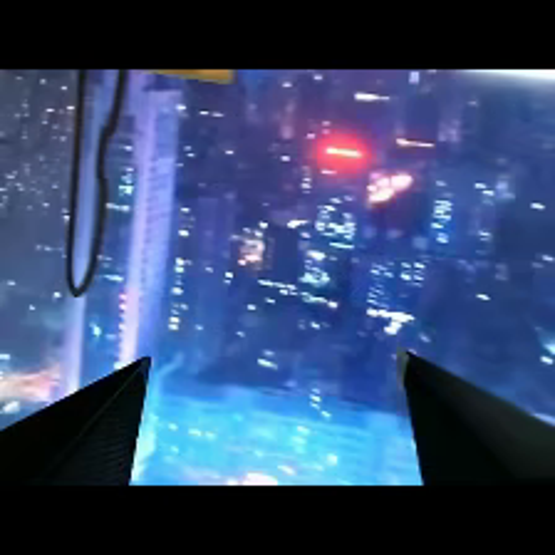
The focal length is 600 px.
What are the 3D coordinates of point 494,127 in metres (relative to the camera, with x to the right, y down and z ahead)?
(0.127, -0.086, 0.320)

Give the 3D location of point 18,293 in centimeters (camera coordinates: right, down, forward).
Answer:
(-15.4, 0.4, 38.1)

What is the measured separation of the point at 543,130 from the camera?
0.316m

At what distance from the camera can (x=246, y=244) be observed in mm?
353

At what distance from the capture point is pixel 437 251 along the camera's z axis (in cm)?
33.2

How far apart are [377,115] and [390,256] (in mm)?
79

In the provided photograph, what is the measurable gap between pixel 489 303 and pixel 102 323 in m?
0.231

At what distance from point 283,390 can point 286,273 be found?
0.070 metres

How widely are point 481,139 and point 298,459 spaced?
0.690 feet

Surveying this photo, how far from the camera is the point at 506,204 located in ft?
1.058

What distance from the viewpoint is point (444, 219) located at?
0.329 m

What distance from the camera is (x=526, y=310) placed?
326mm

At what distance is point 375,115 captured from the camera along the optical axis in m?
0.332

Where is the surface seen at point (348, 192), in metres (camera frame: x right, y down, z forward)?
(0.051, -0.054, 0.338)

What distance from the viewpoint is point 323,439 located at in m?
0.353

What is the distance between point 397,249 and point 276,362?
3.83 inches

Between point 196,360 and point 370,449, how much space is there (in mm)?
116

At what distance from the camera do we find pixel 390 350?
0.342 meters
